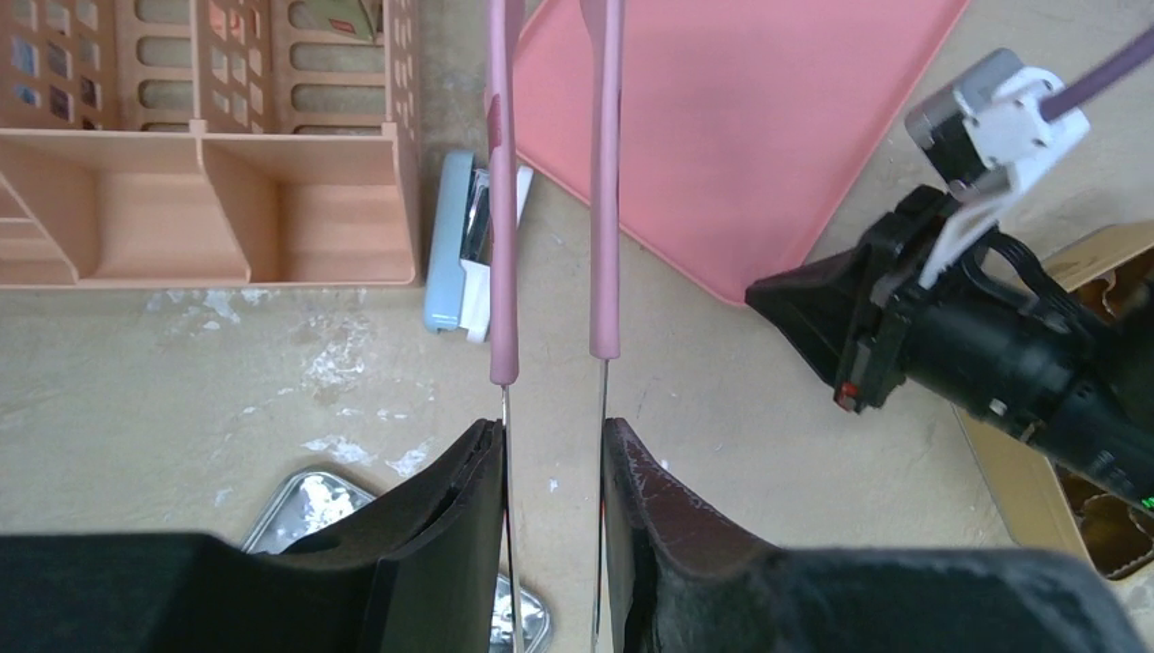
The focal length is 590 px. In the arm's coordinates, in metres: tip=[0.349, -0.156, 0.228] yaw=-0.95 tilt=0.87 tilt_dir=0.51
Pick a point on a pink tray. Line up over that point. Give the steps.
Pink tray: at (770, 82)
Where the gripper would land: (522, 383)
Offset right in the picture ≈ 0.155 m
Offset up in the picture ≈ 0.193 m
Picture right, in the arm's axes = (cos(yaw), sin(yaw)) = (cos(-0.95), sin(-0.95)) = (0.582, -0.813)
Picture up, in the arm's axes = (-sin(yaw), cos(yaw)) = (0.813, 0.582)
Move = offset right × picture right + offset up × picture up = 0.155 × (0.582, -0.813) + 0.193 × (0.813, 0.582) = (0.247, -0.014) m
Target = tip + move = (0.349, -0.156) + (0.247, -0.014) = (0.596, -0.170) m
Length of the move = √(0.247² + (-0.014)²) = 0.247 m
Lined up before the move (within 0.02 m)? 0.247 ≥ 0.02, so no
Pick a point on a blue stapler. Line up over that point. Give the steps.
Blue stapler: at (455, 289)
Where the gripper would land: (522, 383)
Offset right in the picture ≈ -0.039 m
Offset up in the picture ≈ 0.054 m
Picture right, in the arm's axes = (cos(yaw), sin(yaw)) = (cos(-0.95), sin(-0.95)) = (0.582, -0.813)
Picture up, in the arm's axes = (-sin(yaw), cos(yaw)) = (0.813, 0.582)
Move = offset right × picture right + offset up × picture up = -0.039 × (0.582, -0.813) + 0.054 × (0.813, 0.582) = (0.021, 0.063) m
Target = tip + move = (0.349, -0.156) + (0.021, 0.063) = (0.370, -0.093) m
Length of the move = √(0.021² + 0.063²) = 0.066 m
Lined up before the move (within 0.02 m)? 0.066 ≥ 0.02, so no
